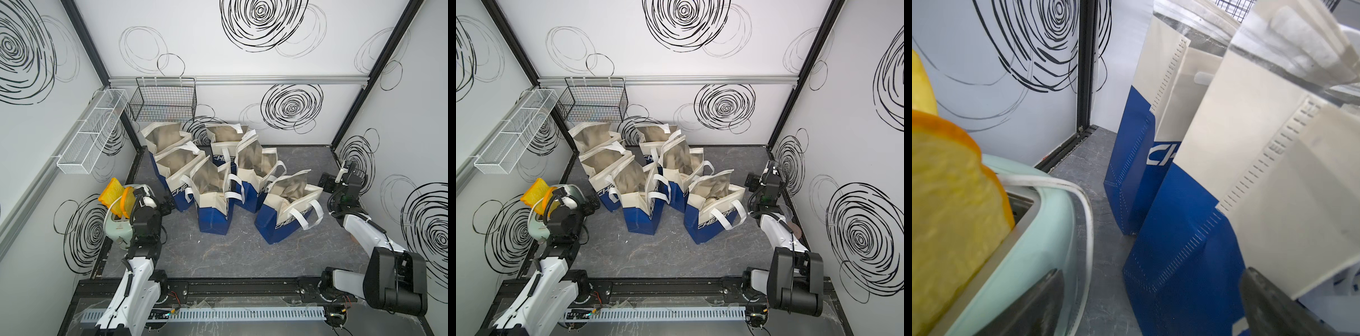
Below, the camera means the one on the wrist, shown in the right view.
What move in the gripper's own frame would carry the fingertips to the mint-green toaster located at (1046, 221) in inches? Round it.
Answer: The fingertips need to go 3 in to the left, 0 in up and 1 in forward.
